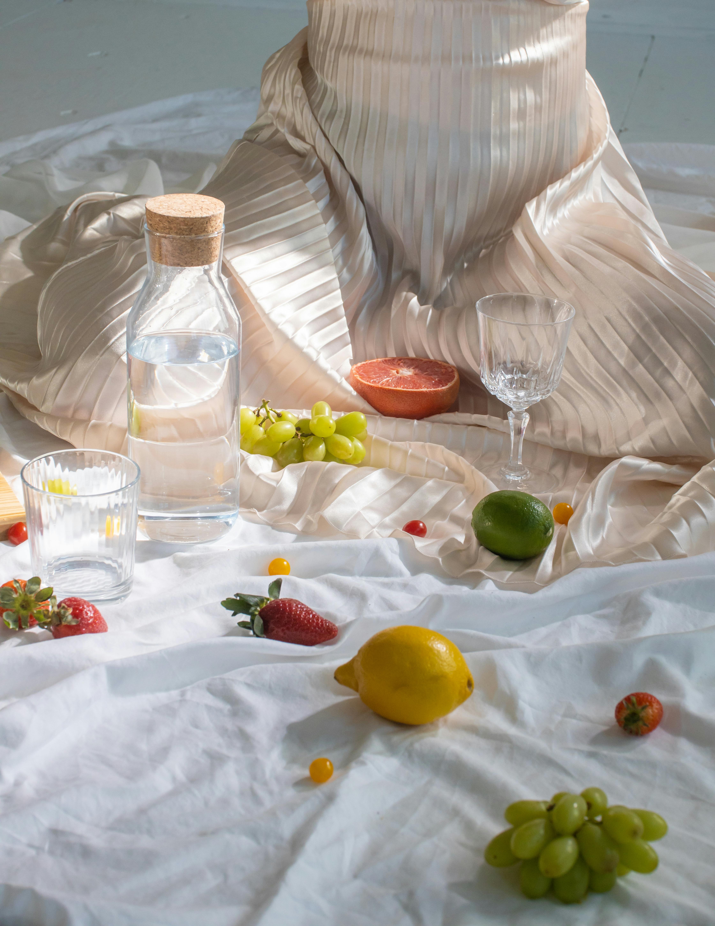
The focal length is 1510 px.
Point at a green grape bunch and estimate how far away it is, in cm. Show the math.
Position in the image: (575, 844)
Edge pixels: (484, 851), (666, 832)
Span in the image = sqrt((666 - 484)^2 + (851 - 832)^2) = 183 px
Real span: about 10.3 cm
Depth = focal length * real span / span in the image = 1510 * 10.3 / 183 = 85.0 cm
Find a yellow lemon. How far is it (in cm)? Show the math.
Position in the image: (408, 674)
Edge pixels: (337, 669), (472, 682)
Span in the image = sqrt((472 - 337)^2 + (682 - 669)^2) = 136 px
Real span: about 8.7 cm
Depth = focal length * real span / span in the image = 1510 * 8.7 / 136 = 96.6 cm
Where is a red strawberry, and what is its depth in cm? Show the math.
Position in the image: (281, 618)
Edge pixels: (225, 599), (336, 635)
Span in the image = sqrt((336 - 225)^2 + (635 - 599)^2) = 117 px
Real span: about 8.2 cm
Depth = focal length * real span / span in the image = 1510 * 8.2 / 117 = 105.8 cm
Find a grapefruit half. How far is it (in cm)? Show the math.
Position in the image: (406, 385)
Edge pixels: (350, 381), (458, 390)
Span in the image = sqrt((458 - 350)^2 + (390 - 381)^2) = 108 px
Real span: about 10.1 cm
Depth = focal length * real span / span in the image = 1510 * 10.1 / 108 = 141.2 cm
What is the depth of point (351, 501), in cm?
123.2
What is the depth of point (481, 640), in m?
1.058
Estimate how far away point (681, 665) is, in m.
1.029
